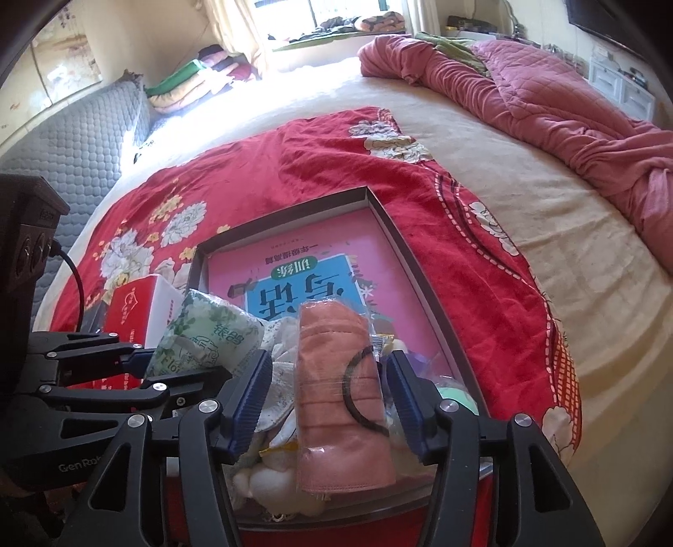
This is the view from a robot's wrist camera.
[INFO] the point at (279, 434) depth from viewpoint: 112 millimetres
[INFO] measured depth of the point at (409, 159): 352 millimetres
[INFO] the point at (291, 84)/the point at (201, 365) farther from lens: the point at (291, 84)
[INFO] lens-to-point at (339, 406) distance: 103 millimetres
